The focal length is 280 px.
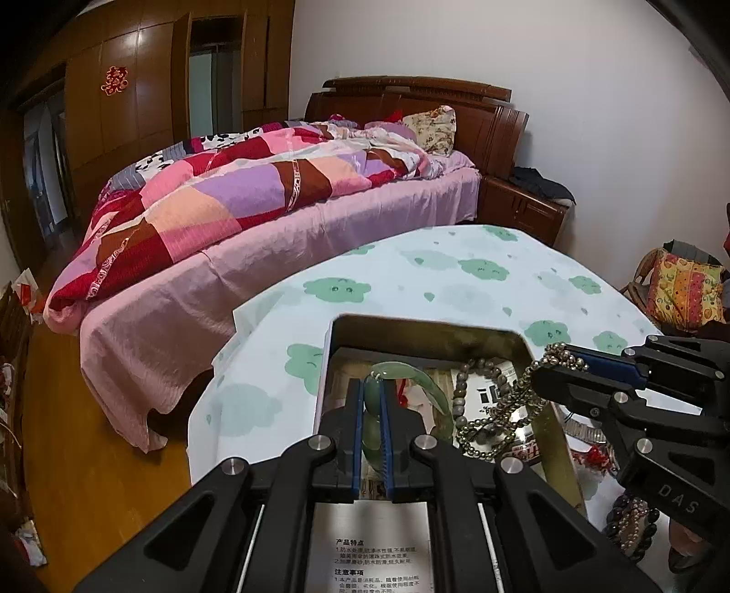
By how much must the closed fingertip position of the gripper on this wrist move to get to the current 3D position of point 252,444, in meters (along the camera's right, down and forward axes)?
(-0.073, 0.047, 0.023)

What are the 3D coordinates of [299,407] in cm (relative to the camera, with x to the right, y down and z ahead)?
(-4.6, 6.2, 17.7)

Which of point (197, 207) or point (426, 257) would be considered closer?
point (426, 257)

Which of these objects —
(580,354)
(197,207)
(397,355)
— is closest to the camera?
(580,354)

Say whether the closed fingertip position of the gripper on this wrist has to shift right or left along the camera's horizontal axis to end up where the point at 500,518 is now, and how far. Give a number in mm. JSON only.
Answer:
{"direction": "right", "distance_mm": 35}

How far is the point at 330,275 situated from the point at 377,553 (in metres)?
0.253

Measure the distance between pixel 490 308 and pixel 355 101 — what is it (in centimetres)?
235.3

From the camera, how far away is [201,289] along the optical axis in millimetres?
581

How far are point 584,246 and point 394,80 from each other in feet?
5.946

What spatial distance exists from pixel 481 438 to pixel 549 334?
6.47 inches

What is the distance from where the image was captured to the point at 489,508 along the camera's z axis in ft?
0.198

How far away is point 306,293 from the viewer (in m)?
0.265

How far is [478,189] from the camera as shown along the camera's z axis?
1403 mm

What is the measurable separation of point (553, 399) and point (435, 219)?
1.230 m

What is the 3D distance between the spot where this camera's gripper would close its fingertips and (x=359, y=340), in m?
0.077

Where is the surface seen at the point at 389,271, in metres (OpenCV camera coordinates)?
(0.024, -0.048, 0.308)

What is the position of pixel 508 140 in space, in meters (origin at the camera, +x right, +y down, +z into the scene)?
(0.825, -1.025, 1.271)

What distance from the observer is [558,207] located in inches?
46.04

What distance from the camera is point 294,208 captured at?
0.772m

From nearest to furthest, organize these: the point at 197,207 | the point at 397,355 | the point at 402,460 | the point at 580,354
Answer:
the point at 402,460
the point at 580,354
the point at 397,355
the point at 197,207

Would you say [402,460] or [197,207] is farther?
[197,207]

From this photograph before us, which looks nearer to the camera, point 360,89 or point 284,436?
point 284,436

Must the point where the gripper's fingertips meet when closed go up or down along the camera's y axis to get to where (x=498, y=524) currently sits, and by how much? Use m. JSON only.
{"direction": "down", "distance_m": 0.020}

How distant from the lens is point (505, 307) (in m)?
0.282

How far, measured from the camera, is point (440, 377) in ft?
0.688

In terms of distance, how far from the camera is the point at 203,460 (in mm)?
171

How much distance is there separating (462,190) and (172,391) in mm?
1486
